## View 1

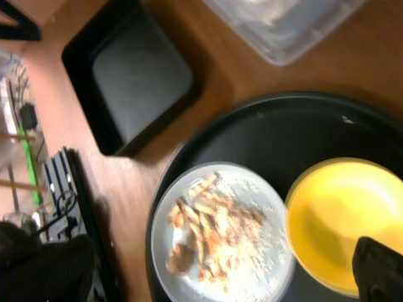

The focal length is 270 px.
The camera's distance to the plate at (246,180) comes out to 33.4 centimetres.
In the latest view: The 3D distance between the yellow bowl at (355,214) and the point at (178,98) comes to 26.5 centimetres.
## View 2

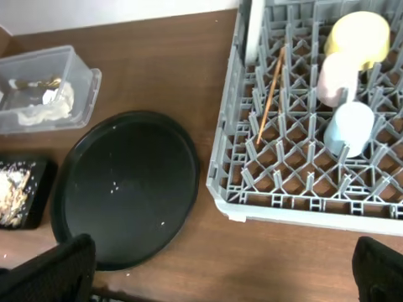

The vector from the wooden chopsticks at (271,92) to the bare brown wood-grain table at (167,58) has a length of 33.0 centimetres.
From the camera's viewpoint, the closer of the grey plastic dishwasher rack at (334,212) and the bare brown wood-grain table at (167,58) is the grey plastic dishwasher rack.
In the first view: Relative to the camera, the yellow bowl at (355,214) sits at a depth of 26.2 centimetres.
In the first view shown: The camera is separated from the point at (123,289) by 40.4 centimetres.
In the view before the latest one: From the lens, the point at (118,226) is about 43.1 centimetres away.
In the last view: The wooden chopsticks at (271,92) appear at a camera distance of 56.2 centimetres.
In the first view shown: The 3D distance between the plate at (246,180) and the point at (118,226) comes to 22.3 centimetres.
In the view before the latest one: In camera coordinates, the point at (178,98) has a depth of 39.0 centimetres.
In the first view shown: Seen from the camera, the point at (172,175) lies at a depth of 38.7 centimetres.
